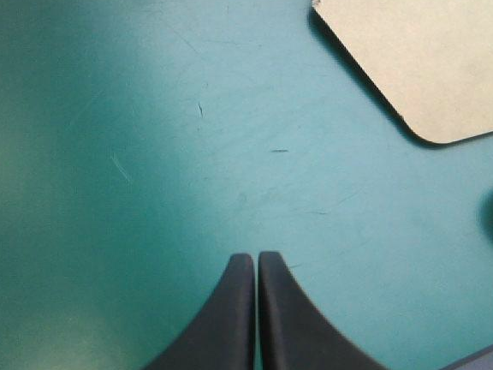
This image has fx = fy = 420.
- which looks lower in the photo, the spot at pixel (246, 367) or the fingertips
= the spot at pixel (246, 367)
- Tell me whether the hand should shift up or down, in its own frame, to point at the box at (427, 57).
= up
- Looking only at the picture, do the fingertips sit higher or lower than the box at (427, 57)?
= lower
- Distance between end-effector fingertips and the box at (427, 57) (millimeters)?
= 194
